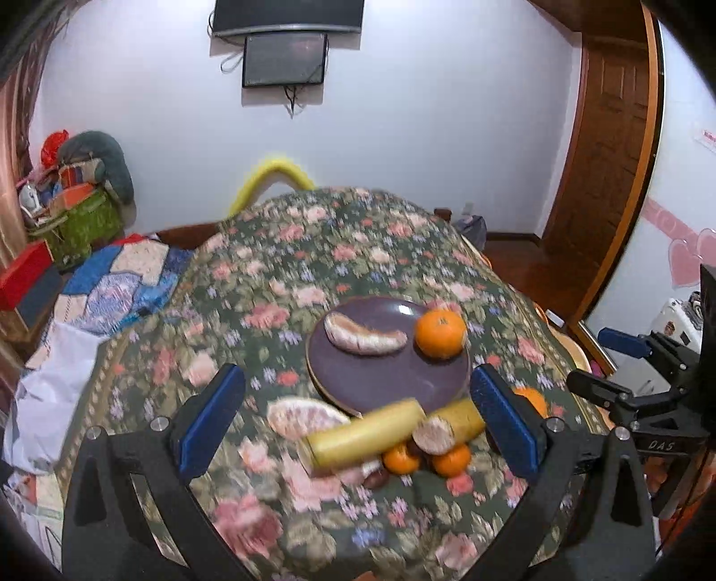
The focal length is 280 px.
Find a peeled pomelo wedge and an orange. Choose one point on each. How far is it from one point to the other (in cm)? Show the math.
Peeled pomelo wedge: at (365, 340), depth ≈ 31.2 cm
Orange: at (440, 333), depth ≈ 30.1 cm
Gap across the image ≈ 8.5 cm
Depth gap = 31.2 - 30.1 = 1.1 cm
Total distance = √(gap across the image² + depth gap²) = √(8.5² + 1.1²) = 8.6 cm
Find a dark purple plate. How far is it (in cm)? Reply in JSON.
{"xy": [385, 380], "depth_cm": 29.5}
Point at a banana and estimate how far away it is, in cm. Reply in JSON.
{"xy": [363, 436], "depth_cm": 19.5}
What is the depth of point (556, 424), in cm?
6.2
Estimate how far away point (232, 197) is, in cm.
134.1
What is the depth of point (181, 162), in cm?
113.0
